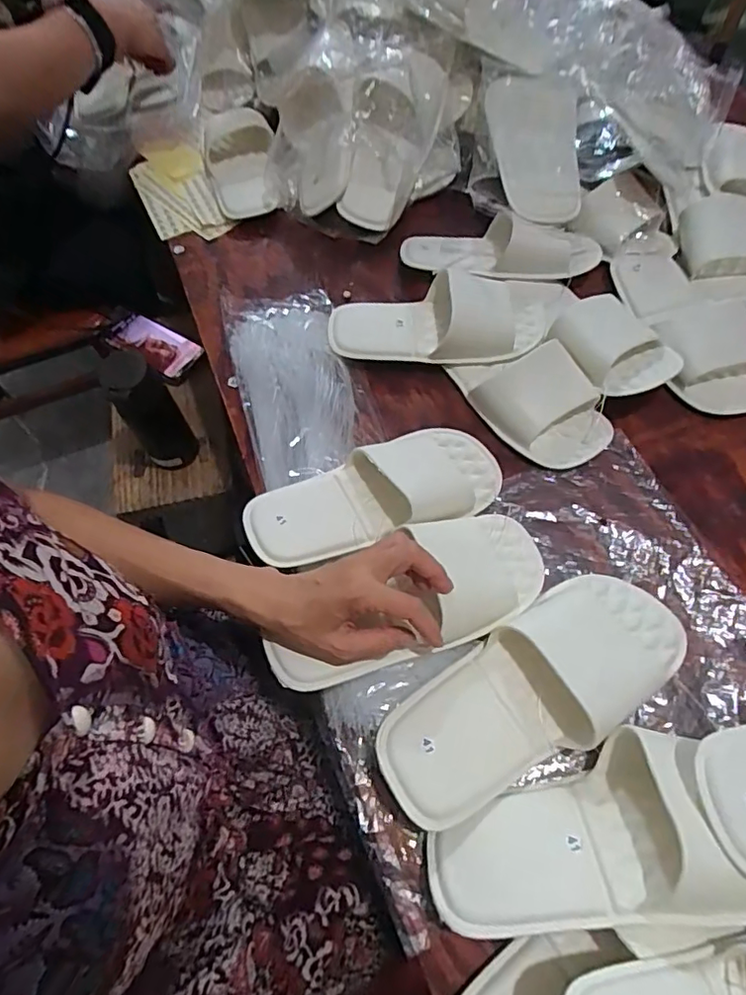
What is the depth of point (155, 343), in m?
0.85
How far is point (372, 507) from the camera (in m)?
0.48
